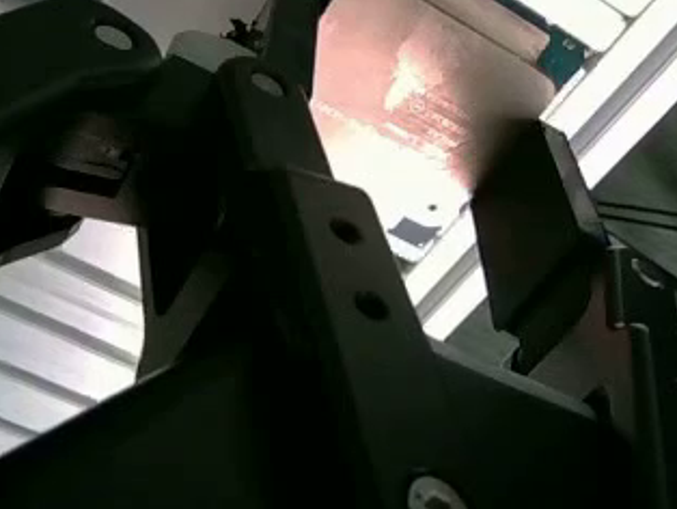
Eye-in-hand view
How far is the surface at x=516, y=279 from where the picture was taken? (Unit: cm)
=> I'd say 13.7 centimetres.
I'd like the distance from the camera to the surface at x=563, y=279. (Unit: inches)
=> I'd say 5.0 inches.
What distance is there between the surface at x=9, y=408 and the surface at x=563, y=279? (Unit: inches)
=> The distance is about 14.9 inches.
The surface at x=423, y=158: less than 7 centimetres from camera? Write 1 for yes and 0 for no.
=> 0
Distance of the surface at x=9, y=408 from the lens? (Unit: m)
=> Estimated at 0.442 metres.
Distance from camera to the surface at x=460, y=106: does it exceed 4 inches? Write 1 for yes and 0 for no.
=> 1
